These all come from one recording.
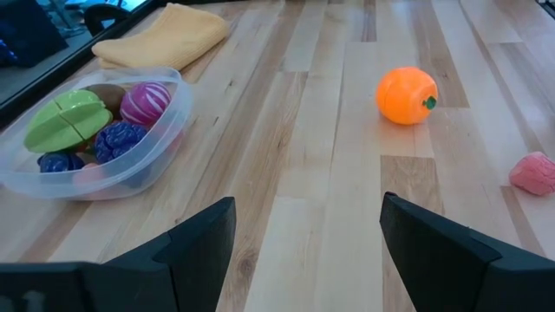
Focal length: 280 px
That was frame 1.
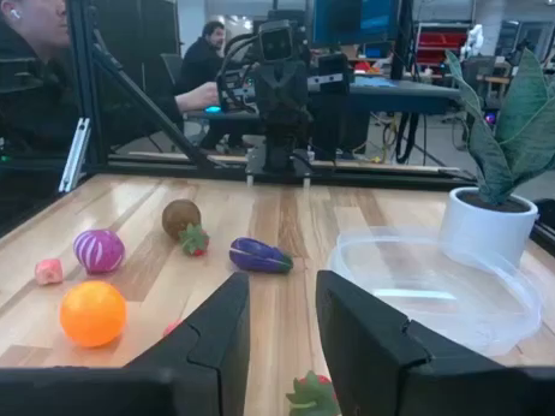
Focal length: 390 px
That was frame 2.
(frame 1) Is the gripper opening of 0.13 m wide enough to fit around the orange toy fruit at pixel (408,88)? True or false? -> true
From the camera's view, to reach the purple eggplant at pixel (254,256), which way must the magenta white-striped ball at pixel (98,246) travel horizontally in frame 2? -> right
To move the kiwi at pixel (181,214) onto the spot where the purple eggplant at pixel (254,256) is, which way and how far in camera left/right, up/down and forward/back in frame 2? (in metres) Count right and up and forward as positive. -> 0.091, -0.048, -0.062
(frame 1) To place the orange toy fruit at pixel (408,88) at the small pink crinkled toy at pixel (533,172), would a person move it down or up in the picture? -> down
